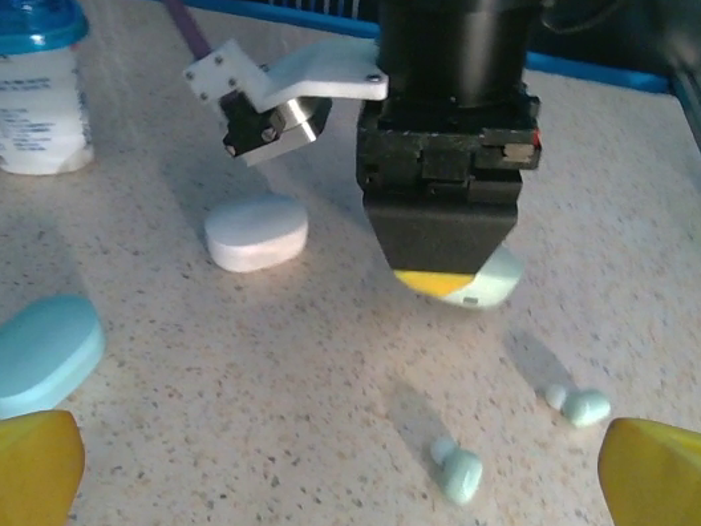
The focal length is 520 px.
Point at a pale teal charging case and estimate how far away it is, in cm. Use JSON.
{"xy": [41, 355], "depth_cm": 21.8}
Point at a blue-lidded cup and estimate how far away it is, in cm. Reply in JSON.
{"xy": [0, 24], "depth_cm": 28.1}
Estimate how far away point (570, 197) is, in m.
0.370
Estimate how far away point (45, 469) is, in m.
0.084
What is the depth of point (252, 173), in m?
0.368
